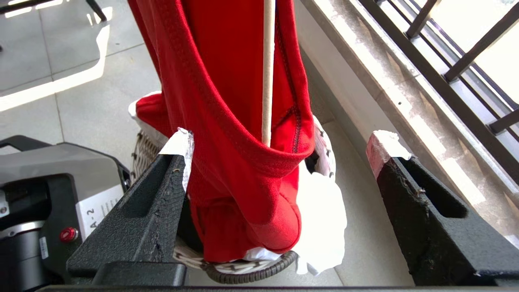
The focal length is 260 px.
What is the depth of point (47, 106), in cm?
90.7
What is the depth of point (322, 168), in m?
0.459
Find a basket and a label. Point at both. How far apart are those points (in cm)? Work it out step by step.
Basket: at (258, 272), depth ≈ 32.4 cm
Label: at (43, 250), depth ≈ 50.6 cm
Gap across the image ≈ 42.1 cm
Depth gap = 50.6 - 32.4 = 18.2 cm
Distance = sqrt(gap across the image^2 + depth gap^2) = sqrt(42.1^2 + 18.2^2) = 45.9 cm
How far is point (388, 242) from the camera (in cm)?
72.2
